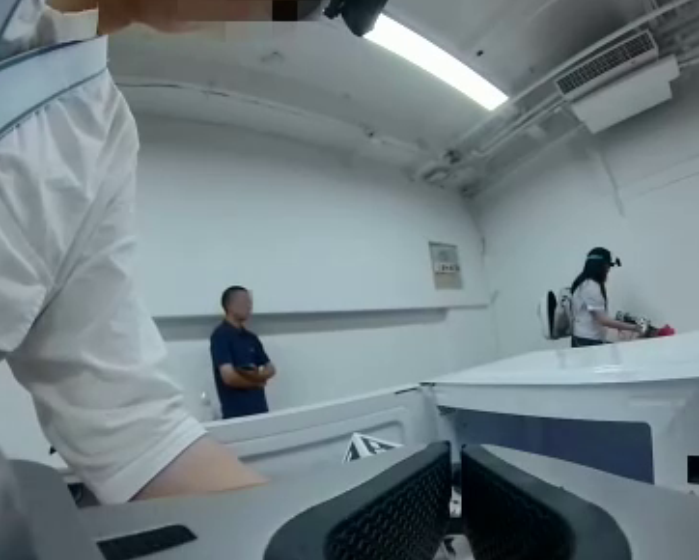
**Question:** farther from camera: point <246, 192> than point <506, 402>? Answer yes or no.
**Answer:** yes

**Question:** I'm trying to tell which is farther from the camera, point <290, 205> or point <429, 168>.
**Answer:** point <429, 168>

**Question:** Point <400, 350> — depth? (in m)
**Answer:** 2.67 meters

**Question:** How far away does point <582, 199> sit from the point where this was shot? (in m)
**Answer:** 2.14 meters

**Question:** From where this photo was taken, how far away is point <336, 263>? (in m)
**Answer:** 2.58 meters

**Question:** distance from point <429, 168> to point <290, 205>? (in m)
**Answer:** 1.49 meters

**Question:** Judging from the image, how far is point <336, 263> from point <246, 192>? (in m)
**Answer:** 0.94 meters

